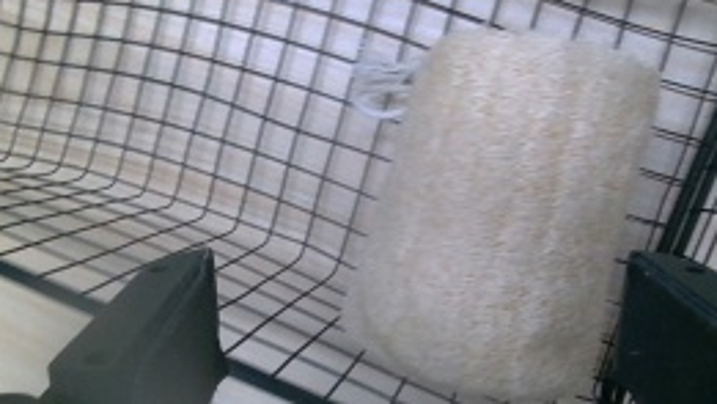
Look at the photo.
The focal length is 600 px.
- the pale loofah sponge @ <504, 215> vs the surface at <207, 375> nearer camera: the surface at <207, 375>
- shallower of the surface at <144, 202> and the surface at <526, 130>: the surface at <526, 130>
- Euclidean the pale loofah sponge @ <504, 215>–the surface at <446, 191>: 1.4cm
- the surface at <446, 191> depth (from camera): 13.2cm
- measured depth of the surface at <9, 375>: 24.9cm
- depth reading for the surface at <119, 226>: 23.1cm
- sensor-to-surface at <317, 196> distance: 20.6cm
